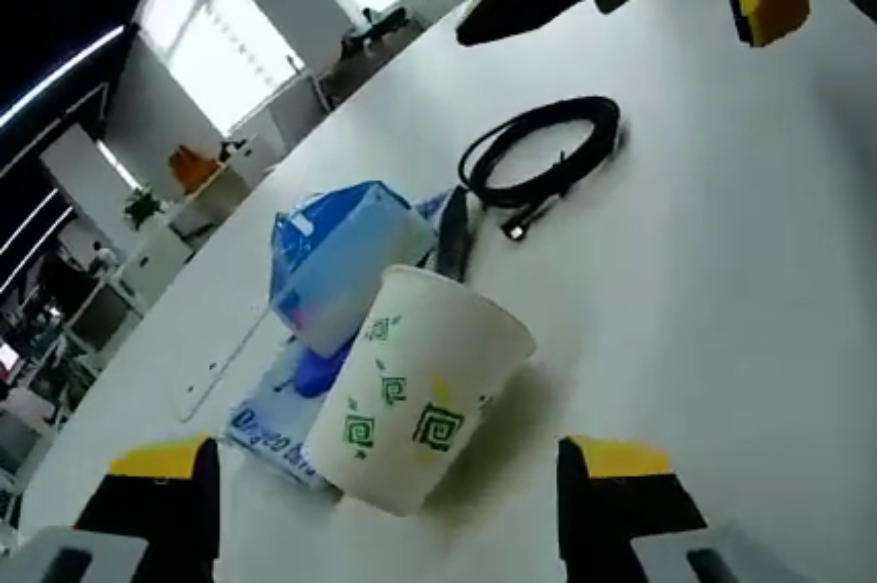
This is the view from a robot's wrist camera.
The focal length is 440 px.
Prompt: Tell me the width of the paper cup in the real world. Roughly is fine.
Response: 6cm

Prompt: Say the depth of the paper cup. Roughly is fine.
Response: 15cm

